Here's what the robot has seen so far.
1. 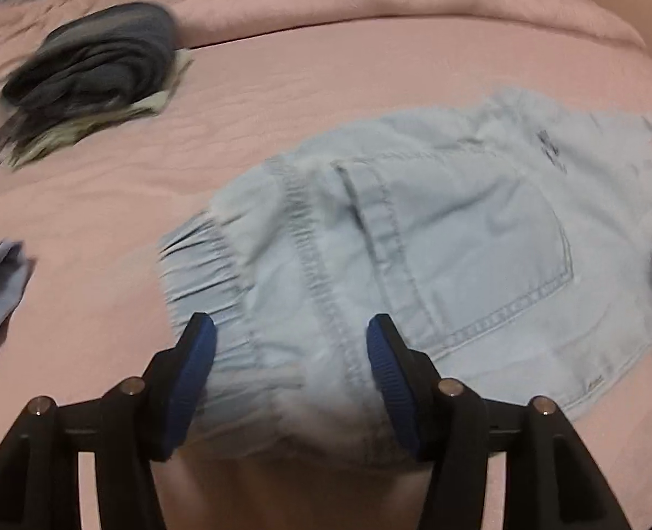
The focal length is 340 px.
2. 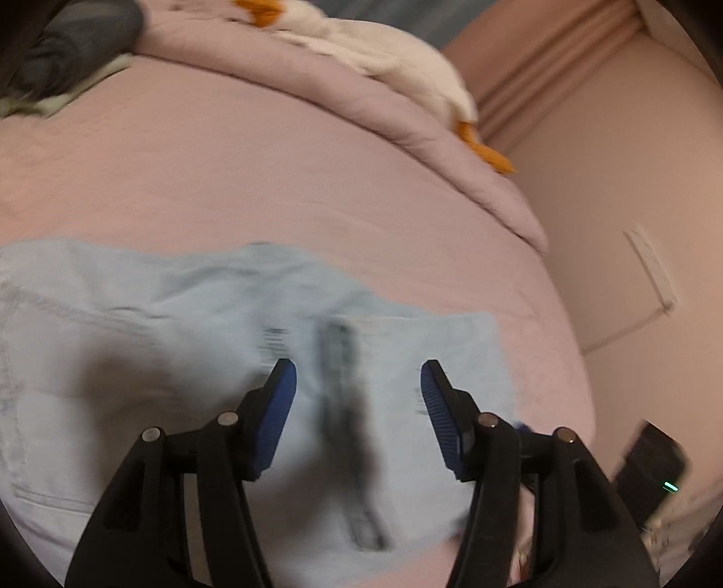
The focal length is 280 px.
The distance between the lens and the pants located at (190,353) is 12.4 cm.
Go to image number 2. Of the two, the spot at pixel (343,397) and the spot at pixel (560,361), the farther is the spot at pixel (560,361).
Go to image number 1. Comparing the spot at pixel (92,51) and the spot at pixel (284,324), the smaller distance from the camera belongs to the spot at pixel (284,324).
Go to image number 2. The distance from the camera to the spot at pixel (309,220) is 24.5 cm.
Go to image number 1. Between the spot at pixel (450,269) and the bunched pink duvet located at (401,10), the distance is 49.8 cm.
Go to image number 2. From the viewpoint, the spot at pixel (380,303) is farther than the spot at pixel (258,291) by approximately 7.1 cm.
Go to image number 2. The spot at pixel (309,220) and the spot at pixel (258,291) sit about 10.2 cm from each other.
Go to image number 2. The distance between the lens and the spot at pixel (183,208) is 16.9 cm.
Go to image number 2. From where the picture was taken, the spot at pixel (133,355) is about 10.3 cm away.
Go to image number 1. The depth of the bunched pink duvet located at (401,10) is 41.8 cm.
